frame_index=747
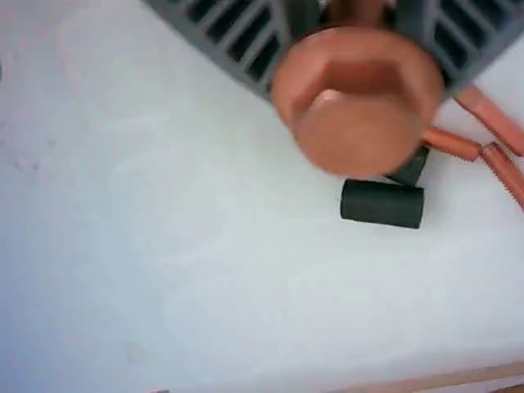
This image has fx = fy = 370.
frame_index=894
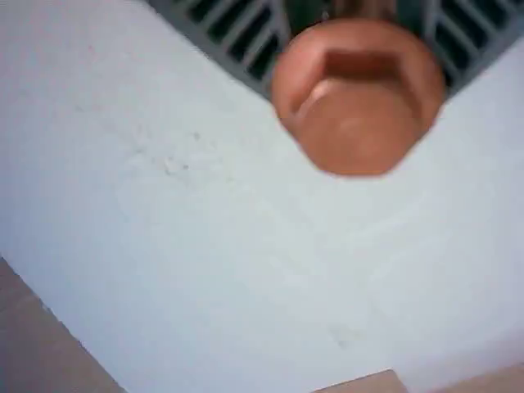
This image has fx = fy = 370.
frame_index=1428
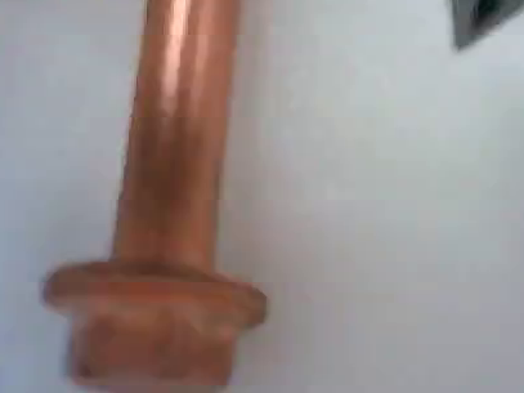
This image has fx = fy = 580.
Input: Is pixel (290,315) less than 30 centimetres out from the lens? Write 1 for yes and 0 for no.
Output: 1
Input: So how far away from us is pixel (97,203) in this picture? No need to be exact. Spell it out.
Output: fifteen centimetres
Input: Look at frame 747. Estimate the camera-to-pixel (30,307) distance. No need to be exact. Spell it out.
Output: twenty-five centimetres
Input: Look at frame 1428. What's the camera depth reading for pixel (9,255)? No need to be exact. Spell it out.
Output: sixteen centimetres
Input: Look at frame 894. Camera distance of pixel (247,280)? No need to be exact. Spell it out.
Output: twenty-seven centimetres
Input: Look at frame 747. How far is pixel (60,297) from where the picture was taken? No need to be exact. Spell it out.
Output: twenty-five centimetres
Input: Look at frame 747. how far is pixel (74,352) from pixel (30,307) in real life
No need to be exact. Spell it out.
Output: four centimetres
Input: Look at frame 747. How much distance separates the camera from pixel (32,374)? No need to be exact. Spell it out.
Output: twenty-four centimetres
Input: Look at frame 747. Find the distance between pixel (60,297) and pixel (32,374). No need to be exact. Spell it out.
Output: five centimetres
